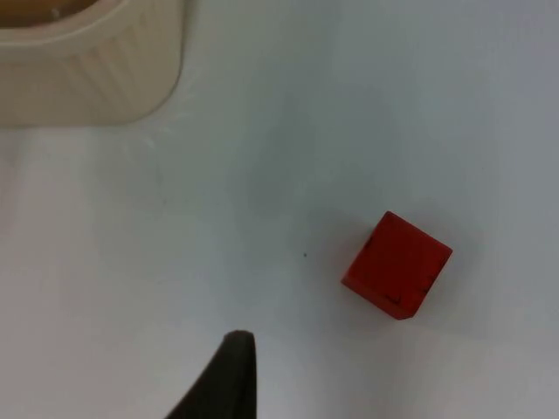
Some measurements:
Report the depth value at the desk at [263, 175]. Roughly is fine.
41 cm
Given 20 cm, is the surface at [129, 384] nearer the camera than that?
No
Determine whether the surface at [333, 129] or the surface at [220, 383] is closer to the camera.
The surface at [220, 383]
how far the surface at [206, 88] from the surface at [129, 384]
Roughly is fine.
23 cm
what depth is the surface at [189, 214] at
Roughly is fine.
41 cm
